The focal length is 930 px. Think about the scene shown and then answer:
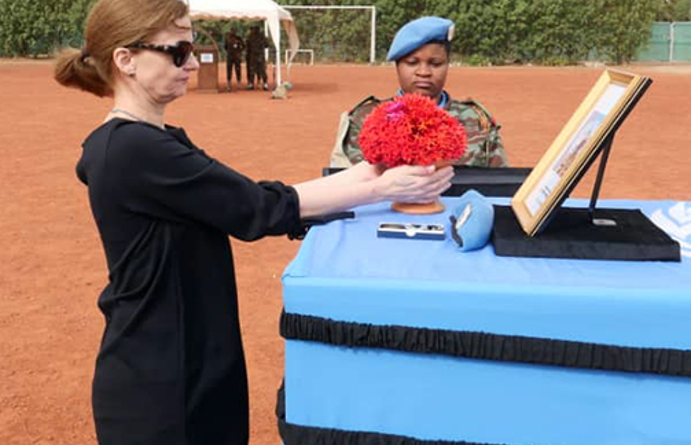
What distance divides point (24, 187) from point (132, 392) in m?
7.65

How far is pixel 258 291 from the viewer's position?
562cm

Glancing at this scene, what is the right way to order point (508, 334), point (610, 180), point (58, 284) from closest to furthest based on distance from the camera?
point (508, 334) → point (58, 284) → point (610, 180)

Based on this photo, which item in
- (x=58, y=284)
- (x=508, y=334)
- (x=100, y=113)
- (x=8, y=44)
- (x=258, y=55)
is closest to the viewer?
(x=508, y=334)

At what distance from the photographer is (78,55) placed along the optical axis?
2.01 m

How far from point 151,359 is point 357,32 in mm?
38710

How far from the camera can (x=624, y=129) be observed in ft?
43.9

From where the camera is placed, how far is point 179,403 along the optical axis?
1972mm

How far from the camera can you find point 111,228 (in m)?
1.94

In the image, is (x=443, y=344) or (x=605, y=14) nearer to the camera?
(x=443, y=344)

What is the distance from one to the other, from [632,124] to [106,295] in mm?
13632

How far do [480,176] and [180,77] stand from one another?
3.87 ft

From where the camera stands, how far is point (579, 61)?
4143cm

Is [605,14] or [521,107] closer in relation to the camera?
[521,107]

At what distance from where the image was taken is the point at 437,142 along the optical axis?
7.38ft

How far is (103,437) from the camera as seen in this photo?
2008 mm

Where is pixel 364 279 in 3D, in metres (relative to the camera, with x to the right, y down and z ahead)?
(0.04, 0.11, 1.83)

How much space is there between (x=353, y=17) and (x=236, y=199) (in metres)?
38.7

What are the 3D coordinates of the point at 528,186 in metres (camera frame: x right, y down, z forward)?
(0.46, -0.09, 2.34)

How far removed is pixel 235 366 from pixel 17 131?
12.7m

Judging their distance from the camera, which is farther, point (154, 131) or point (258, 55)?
point (258, 55)

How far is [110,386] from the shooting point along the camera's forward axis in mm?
1985

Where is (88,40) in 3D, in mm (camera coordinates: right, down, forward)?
(-535, -379, 1966)
